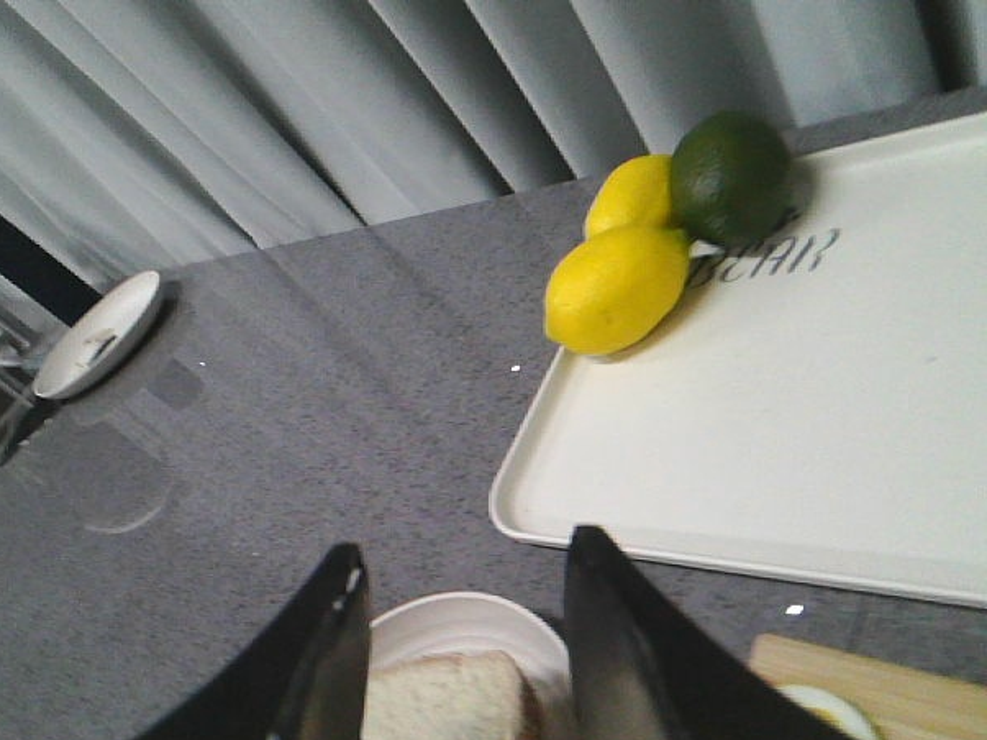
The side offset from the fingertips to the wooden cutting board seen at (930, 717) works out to 142 millimeters to the right.
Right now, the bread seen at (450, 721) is 207 millimeters from the gripper tips.
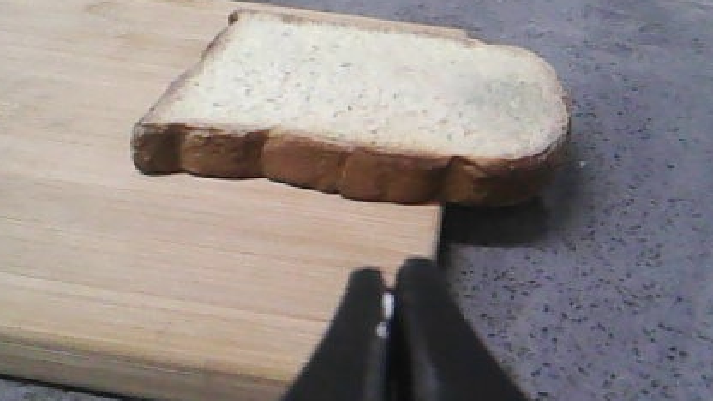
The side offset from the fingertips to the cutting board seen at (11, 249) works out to 106 millimeters to the left.
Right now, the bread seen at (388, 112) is 173 millimeters from the gripper tips.
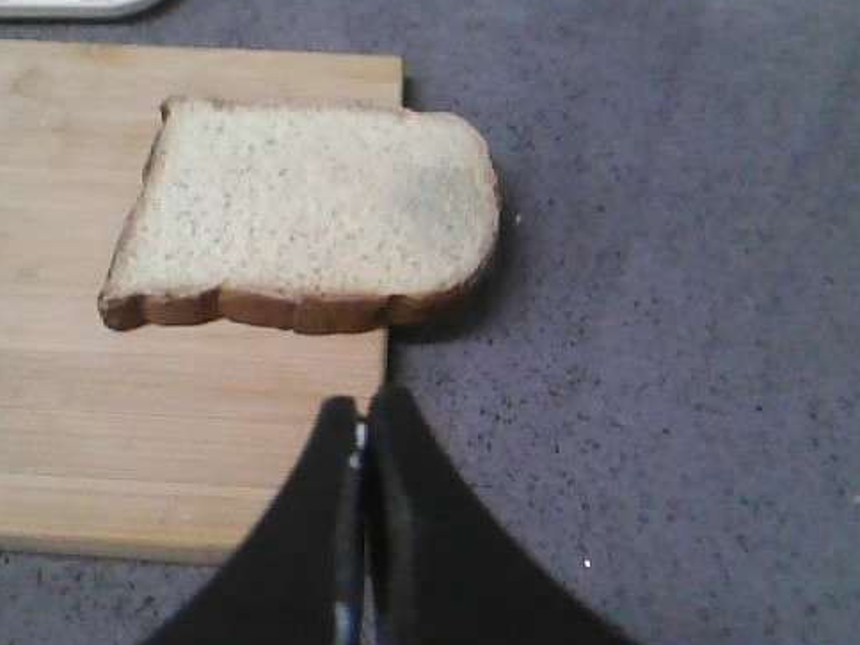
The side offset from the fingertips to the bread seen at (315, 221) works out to 21 millimeters to the left.
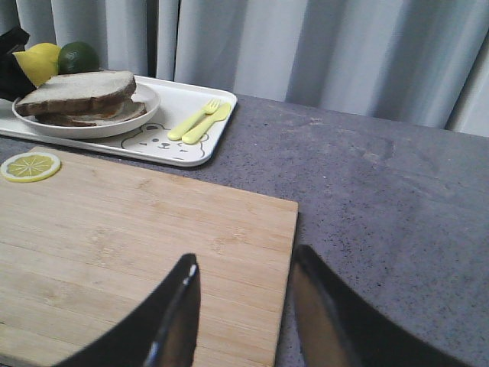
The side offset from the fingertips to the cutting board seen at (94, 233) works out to 141 millimeters to the left.
